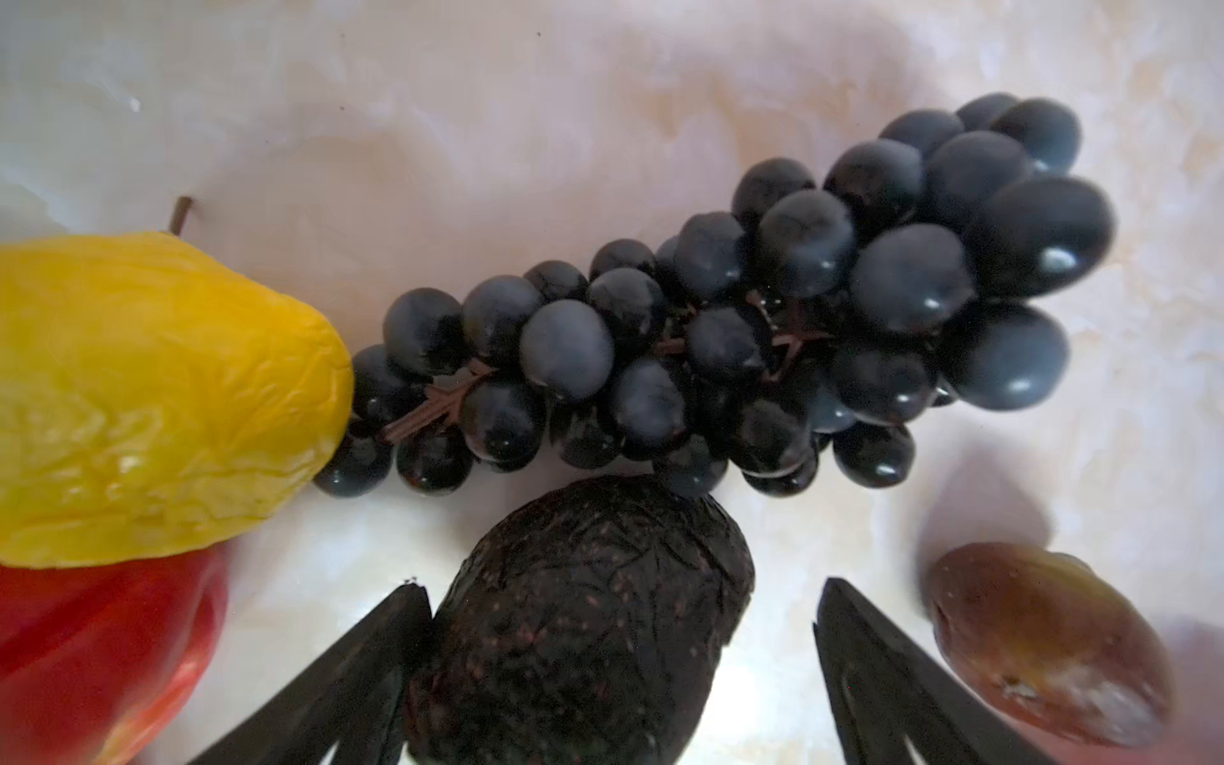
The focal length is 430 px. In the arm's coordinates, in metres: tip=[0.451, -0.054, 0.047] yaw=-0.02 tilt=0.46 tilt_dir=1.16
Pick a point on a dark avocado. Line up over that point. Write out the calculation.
Dark avocado: pixel (582, 621)
Spot straight below the gripper: (617, 608)
Gap right in the image ~ -0.009 m
Gap up in the image ~ 0.008 m, after correcting for the viewing angle (in raw pixels, the point is below the landing spot)
Image right, in the arm's axes = (cos(yaw), sin(yaw)) = (cos(-0.02), sin(-0.02)) = (1.000, -0.020)
Image up, in the arm's axes = (-sin(yaw), cos(yaw)) = (0.020, 1.000)
Move = gap right * image right + gap up * image up = -0.009 * (1.000, -0.020) + 0.008 * (0.020, 1.000) = (-0.009, 0.008) m
Target = tip + move = (0.451, -0.054) + (-0.009, 0.008) = (0.442, -0.046) m
Distance to move = sqrt((-0.009)**2 + 0.008**2) = 0.012 m
Lined up to begin with (within 0.02 m)? 0.012 < 0.02, so yes
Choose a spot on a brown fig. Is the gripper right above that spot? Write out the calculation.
Brown fig: pixel (1047, 635)
Spot straight below the gripper: (617, 608)
Gap right in the image ~ 0.115 m
Gap up in the image ~ -0.019 m
Image right, in the arm's axes = (cos(yaw), sin(yaw)) = (cos(-0.02), sin(-0.02)) = (1.000, -0.020)
Image up, in the arm's axes = (-sin(yaw), cos(yaw)) = (0.020, 1.000)
Move = gap right * image right + gap up * image up = 0.115 * (1.000, -0.020) + (-0.019) * (0.020, 1.000) = (0.115, -0.021) m
Target = tip + move = (0.451, -0.054) + (0.115, -0.021) = (0.566, -0.075) m
Distance to move = sqrt(0.115**2 + (-0.021)**2) = 0.117 m
Lined up (within 0.02 m)? 0.117 >= 0.02, so no
